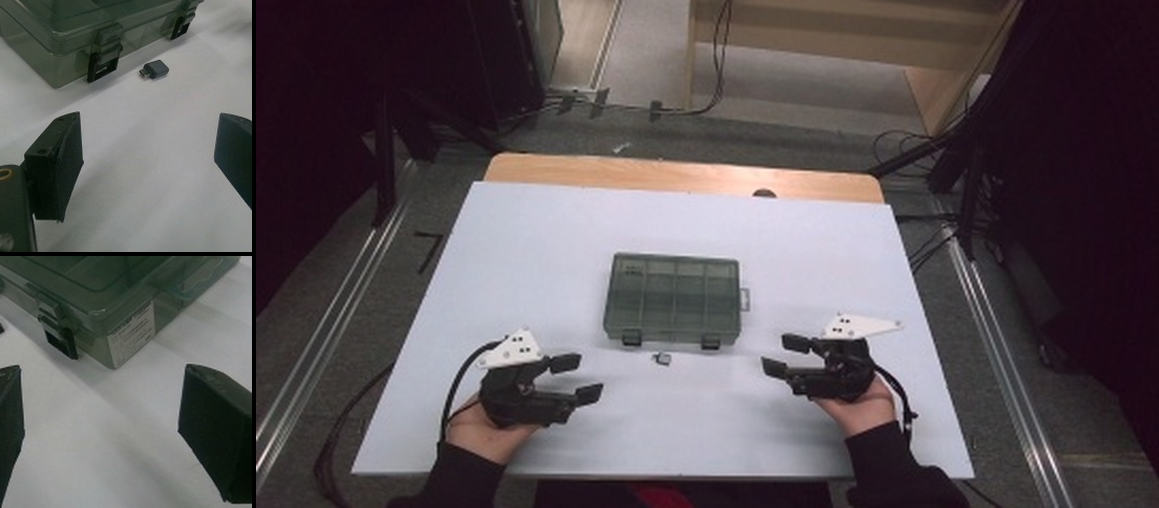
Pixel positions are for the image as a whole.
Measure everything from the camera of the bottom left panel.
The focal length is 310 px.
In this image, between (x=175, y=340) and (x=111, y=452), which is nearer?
(x=111, y=452)

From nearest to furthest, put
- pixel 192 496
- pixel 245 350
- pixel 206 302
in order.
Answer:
pixel 192 496 → pixel 245 350 → pixel 206 302

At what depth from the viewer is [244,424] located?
3.04 inches

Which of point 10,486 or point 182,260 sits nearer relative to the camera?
point 10,486

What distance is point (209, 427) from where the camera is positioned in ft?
0.30

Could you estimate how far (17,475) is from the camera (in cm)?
15.3

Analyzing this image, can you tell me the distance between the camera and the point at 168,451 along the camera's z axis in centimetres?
15.1

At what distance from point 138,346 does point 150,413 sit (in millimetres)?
45

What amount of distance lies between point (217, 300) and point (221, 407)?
0.14 m

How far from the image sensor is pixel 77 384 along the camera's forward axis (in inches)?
7.21

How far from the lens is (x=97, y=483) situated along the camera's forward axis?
145 millimetres

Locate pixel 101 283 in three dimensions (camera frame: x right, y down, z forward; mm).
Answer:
(-13, -52, 162)

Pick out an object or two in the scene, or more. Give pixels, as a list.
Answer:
- box (100, 274)

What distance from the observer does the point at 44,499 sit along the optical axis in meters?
0.14

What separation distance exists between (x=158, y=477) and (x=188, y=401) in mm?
56

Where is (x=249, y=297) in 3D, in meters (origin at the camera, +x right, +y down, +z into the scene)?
(0.077, -0.053, 0.208)

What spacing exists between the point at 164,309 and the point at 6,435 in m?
0.14

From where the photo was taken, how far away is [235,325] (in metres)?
0.20
